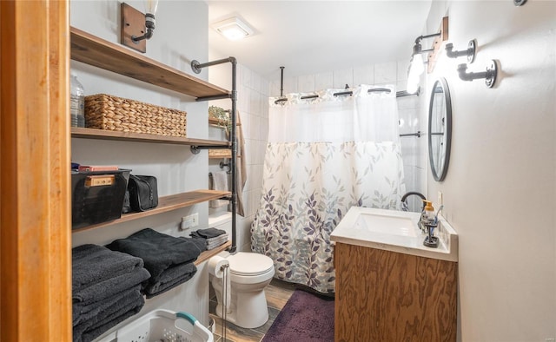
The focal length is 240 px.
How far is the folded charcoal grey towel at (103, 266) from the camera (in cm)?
89.0
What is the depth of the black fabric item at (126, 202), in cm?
105.0
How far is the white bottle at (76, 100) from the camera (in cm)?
89.9
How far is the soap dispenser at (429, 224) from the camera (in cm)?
135.2
